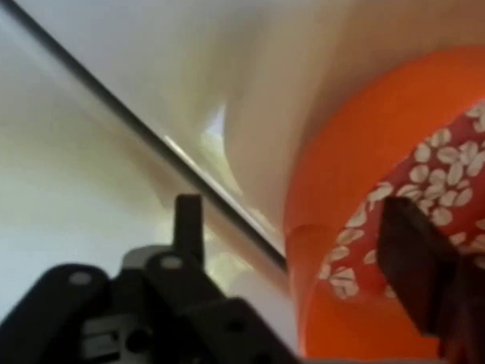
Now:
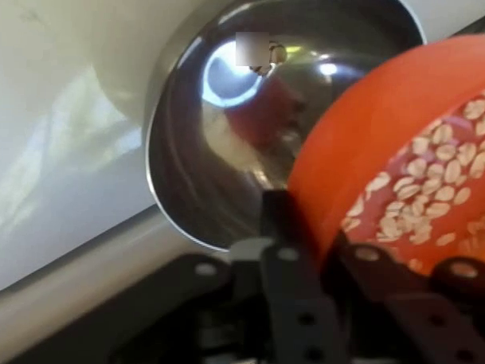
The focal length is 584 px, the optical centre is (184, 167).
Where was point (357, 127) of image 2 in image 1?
moved
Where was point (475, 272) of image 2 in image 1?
on the gripper
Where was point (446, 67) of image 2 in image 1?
moved
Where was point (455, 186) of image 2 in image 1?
moved
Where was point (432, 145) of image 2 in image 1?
moved
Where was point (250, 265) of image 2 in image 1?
on the gripper
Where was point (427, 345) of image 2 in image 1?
on the gripper
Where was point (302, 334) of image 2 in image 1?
on the gripper
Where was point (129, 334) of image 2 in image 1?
on the gripper
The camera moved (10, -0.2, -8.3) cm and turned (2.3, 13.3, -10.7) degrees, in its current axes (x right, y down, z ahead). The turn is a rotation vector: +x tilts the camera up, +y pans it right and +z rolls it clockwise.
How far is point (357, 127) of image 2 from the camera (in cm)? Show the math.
Match in image 1: it moved, so can't triangulate
Estimated depth ≈ 14.7 cm
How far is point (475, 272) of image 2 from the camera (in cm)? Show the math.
Match in image 1: it moves with the camera, so can't triangulate
Estimated depth ≈ 12.0 cm
